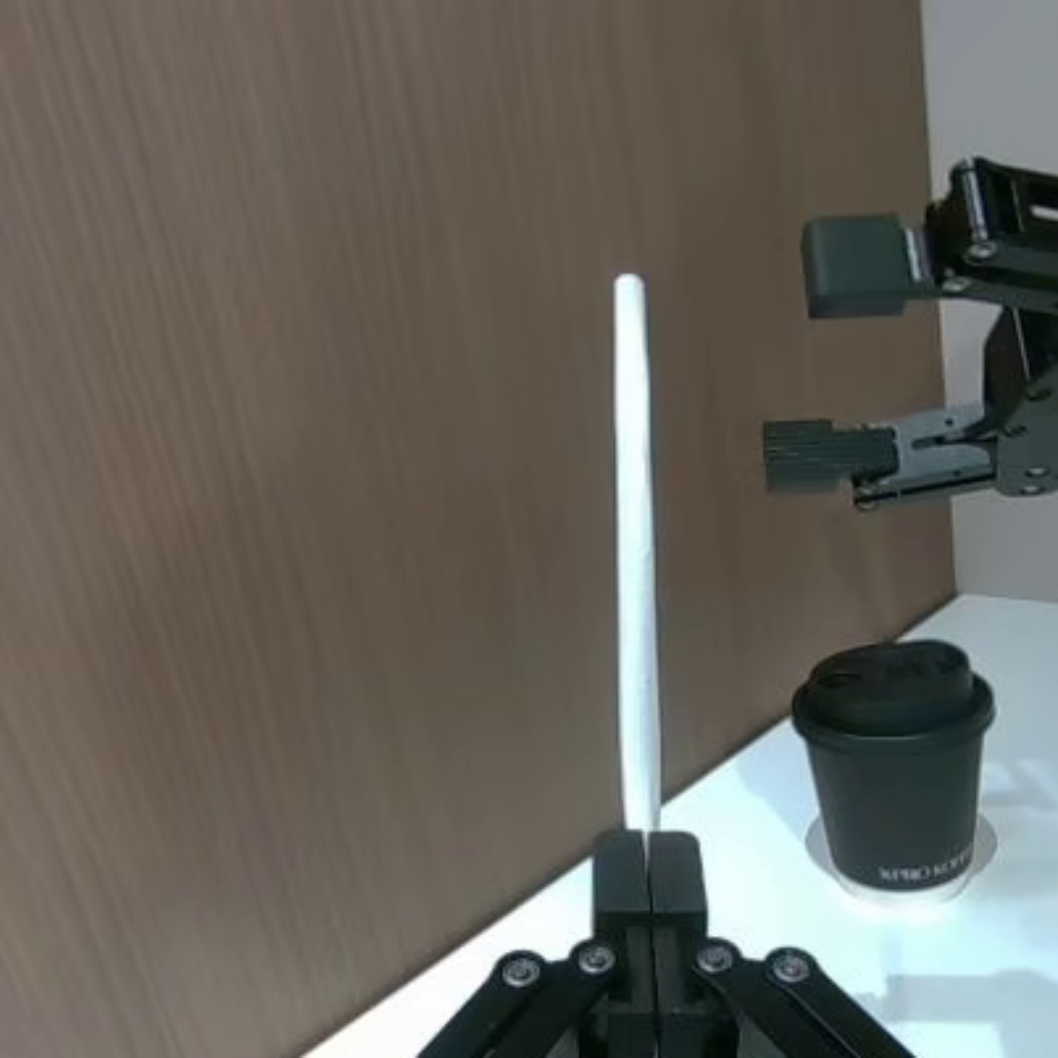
> How far should the jaws open to grab the black cup at (896, 769) (cm)? Use a full sentence.
From the image, the width of the black cup at (896, 769) is estimated at 7.3 centimeters.
> I'd like the real length of the black cup at (896, 769), please. Give it in cm. Use a full sentence.
End to end, the black cup at (896, 769) spans about 11.3 centimeters.
> Where along the depth axis is the black cup at (896, 769), counting from the camera (cm)? Use a full sentence.
The distance between the lens and the black cup at (896, 769) is 43.3 centimeters.
